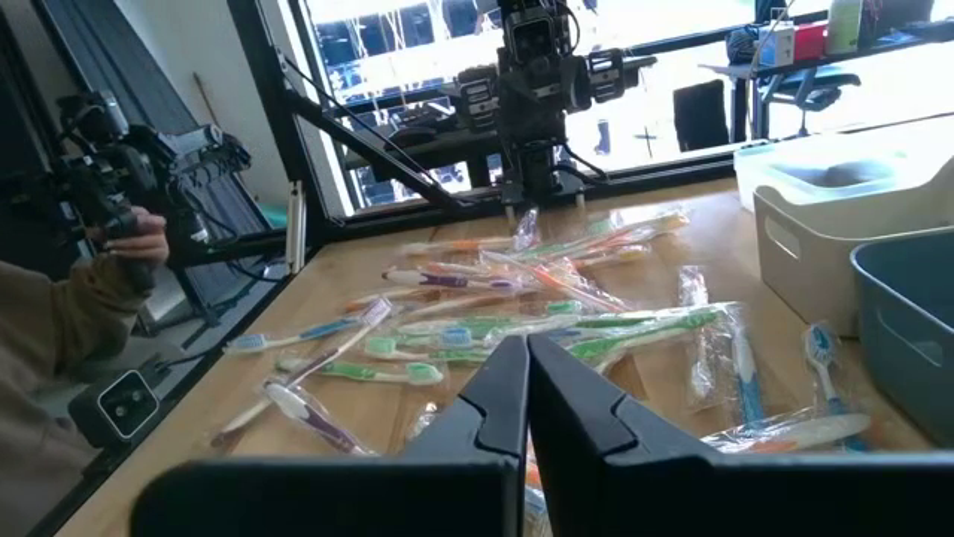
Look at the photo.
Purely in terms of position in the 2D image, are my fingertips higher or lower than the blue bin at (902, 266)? lower
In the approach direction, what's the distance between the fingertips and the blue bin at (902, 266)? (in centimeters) 19.1 centimeters
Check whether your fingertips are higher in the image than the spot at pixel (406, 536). yes
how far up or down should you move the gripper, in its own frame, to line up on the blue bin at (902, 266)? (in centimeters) down by 5.0 centimeters
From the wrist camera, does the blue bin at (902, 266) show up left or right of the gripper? right
